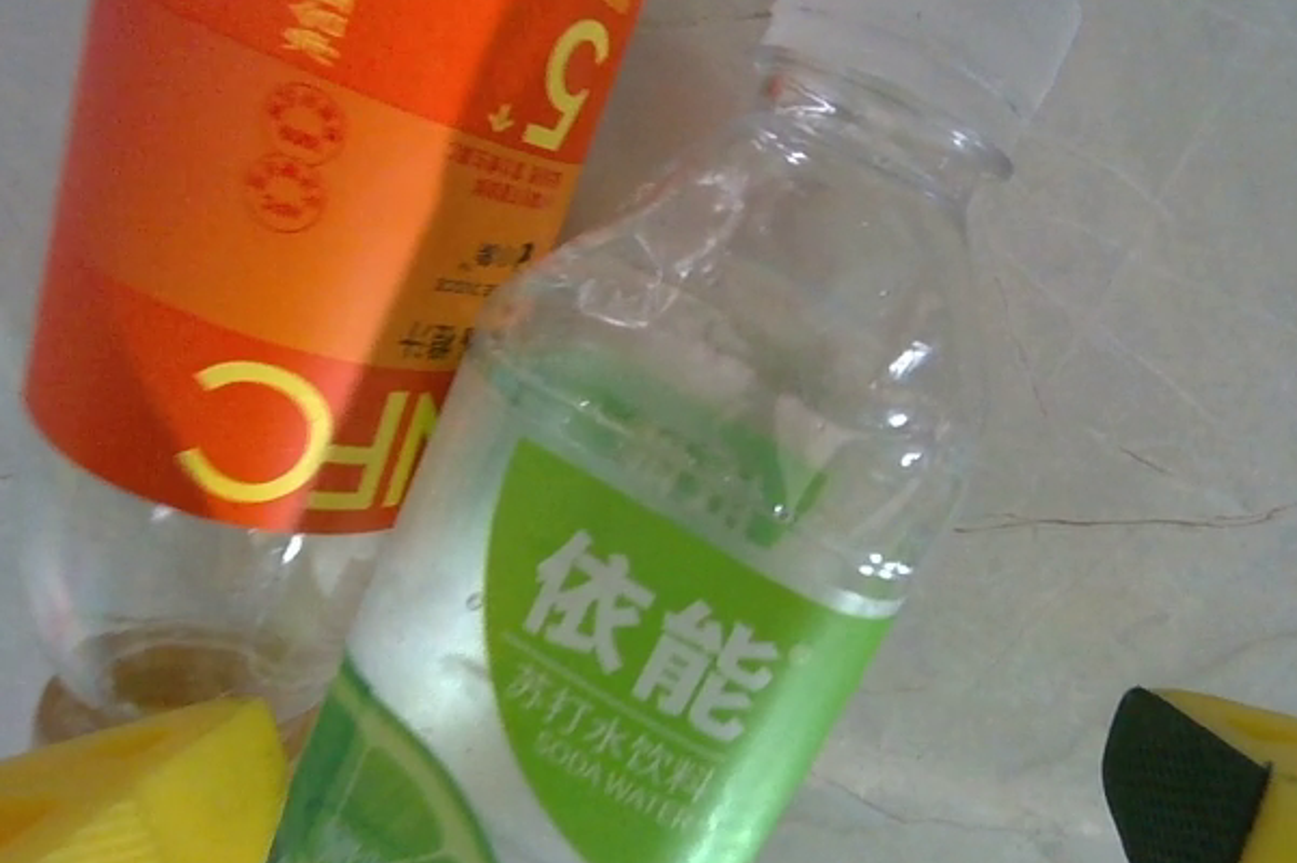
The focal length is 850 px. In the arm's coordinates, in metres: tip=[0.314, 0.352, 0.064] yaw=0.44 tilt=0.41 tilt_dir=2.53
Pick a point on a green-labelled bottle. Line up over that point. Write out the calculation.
Green-labelled bottle: at (670, 654)
Spot straight below the gripper: (694, 739)
Offset right in the image ≈ 0.000 m
Offset up in the image ≈ 0.013 m
Image right, in the arm's axes = (cos(yaw), sin(yaw)) = (cos(0.44), sin(0.44)) = (0.905, 0.426)
Image up, in the arm's axes = (-sin(yaw), cos(yaw)) = (-0.426, 0.905)
Move = offset right × image right + offset up × image up = 0.000 × (0.905, 0.426) + 0.013 × (-0.426, 0.905) = (-0.006, 0.012) m
Goal = tip + move = (0.314, 0.352) + (-0.006, 0.012) = (0.308, 0.364) m
Length of the move = √((-0.006)² + 0.012²) = 0.013 m
Already lined up (within 0.02 m)? 0.013 < 0.02, so yes
